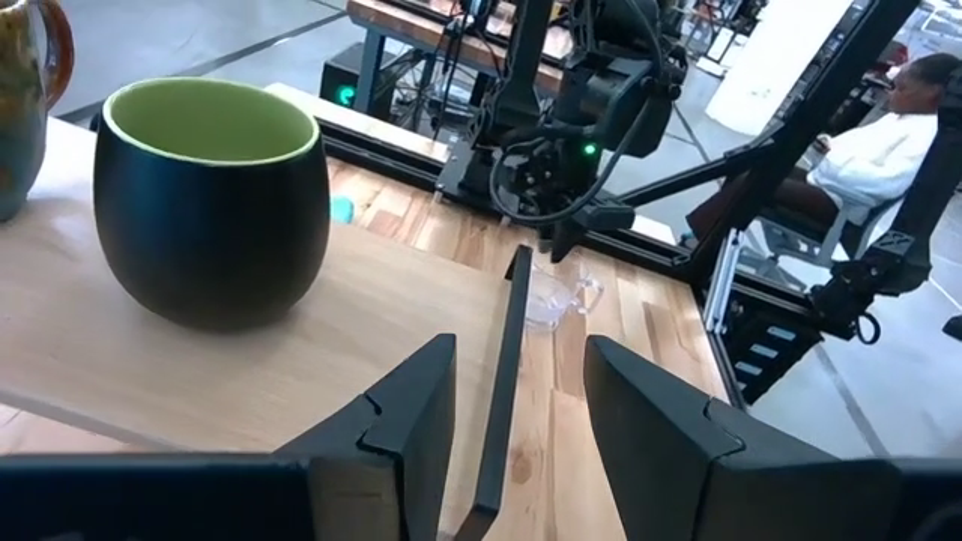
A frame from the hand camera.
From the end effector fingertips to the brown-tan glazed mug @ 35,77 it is 29.2 centimetres.
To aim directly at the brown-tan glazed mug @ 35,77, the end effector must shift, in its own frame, up.
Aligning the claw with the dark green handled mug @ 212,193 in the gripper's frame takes 12.0 centimetres left and 2.0 centimetres up.
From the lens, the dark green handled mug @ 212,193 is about 19.6 centimetres away.
